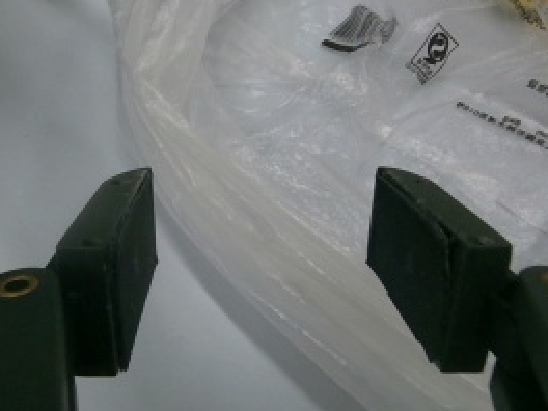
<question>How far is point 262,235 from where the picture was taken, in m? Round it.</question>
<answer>0.18 m.</answer>
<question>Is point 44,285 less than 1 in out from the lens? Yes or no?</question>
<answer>No.</answer>
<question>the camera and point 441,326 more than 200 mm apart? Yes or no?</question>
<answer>No.</answer>
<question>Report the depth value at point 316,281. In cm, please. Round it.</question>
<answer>17 cm.</answer>
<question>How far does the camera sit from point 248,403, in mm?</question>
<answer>150 mm.</answer>
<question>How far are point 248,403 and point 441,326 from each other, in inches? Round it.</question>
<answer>4 in.</answer>
